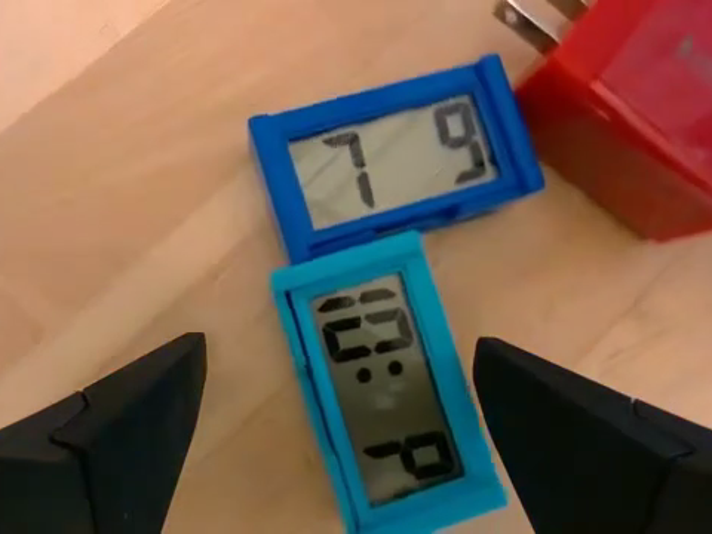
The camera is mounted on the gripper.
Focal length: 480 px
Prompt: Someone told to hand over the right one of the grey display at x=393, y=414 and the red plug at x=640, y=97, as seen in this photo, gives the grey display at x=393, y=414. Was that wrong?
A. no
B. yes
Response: B.

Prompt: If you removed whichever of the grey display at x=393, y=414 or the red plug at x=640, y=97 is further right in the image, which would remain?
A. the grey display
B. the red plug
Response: A.

